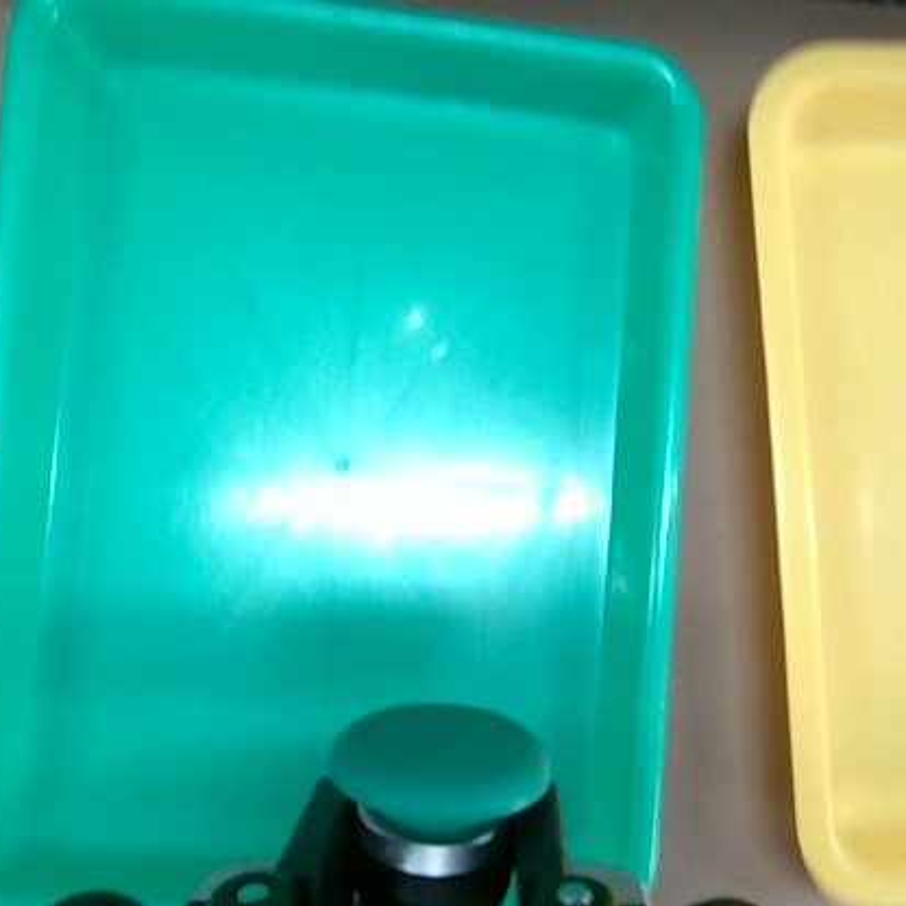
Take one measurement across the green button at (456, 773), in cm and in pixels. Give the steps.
Physical size: about 3.8 cm
Edge pixels: (332, 773), (549, 773)
Size in the image = 549 - 332 = 217 px
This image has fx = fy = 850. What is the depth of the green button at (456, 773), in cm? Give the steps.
Depth = focal length * physical size / size in the image = 850 * 3.8 / 217 = 14.9 cm
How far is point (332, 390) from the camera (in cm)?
32.3
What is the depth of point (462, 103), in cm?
33.2
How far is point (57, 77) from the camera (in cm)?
29.8
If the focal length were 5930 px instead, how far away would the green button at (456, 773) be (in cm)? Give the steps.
Depth = focal length * physical size / size in the image = 5930 * 3.8 / 217 = 103.8 cm
